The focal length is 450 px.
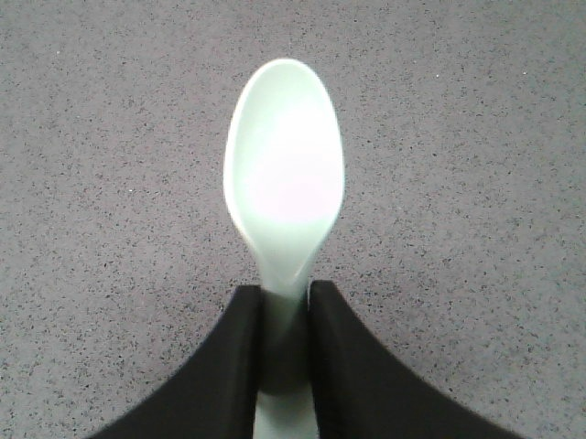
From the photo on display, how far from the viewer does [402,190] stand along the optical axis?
16.76 inches

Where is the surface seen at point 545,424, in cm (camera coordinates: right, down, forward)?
(19.5, 16.7, 33.8)

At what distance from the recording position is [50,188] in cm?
43.1

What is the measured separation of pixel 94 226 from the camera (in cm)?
41.4

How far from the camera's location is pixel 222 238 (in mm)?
406

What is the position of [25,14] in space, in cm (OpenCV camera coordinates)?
(-30.2, -21.8, 53.3)

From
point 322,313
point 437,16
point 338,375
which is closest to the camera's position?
point 338,375

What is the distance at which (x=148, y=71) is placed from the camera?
49.2 centimetres

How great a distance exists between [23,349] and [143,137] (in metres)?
0.215

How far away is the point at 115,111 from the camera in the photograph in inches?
18.51

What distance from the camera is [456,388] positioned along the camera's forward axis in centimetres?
35.0

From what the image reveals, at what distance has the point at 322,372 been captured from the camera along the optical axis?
9.6 cm

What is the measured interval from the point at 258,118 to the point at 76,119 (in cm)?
40.5

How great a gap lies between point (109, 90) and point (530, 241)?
437mm

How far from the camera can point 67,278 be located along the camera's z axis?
1.287 ft

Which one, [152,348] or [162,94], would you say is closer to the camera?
[152,348]

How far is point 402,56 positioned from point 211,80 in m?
0.211

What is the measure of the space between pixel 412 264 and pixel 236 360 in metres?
0.337

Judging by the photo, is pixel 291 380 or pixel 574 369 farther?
pixel 574 369

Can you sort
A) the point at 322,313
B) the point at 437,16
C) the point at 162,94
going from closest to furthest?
1. the point at 322,313
2. the point at 162,94
3. the point at 437,16

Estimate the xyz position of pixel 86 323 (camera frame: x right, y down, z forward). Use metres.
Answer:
(-0.161, 0.102, 0.375)

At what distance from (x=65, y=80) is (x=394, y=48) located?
0.358 meters

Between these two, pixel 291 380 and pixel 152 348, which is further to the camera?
pixel 152 348
